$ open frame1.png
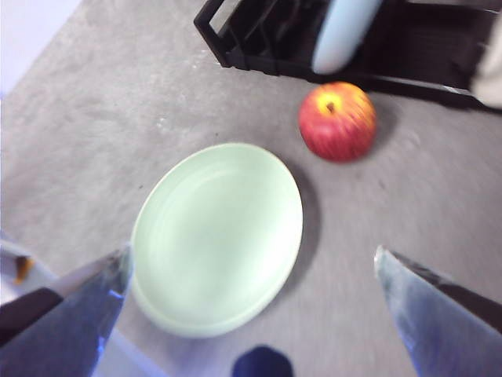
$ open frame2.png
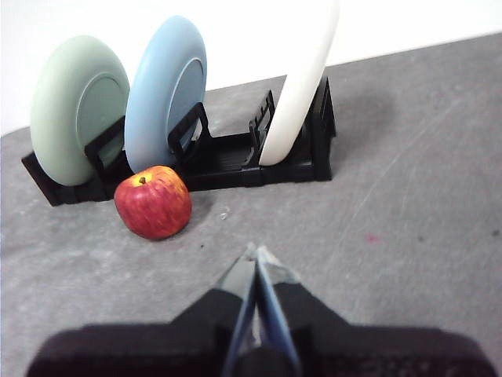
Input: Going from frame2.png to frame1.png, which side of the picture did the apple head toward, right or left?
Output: right
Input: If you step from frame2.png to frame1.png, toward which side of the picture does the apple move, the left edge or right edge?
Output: right edge
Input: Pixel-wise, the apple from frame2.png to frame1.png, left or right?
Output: right
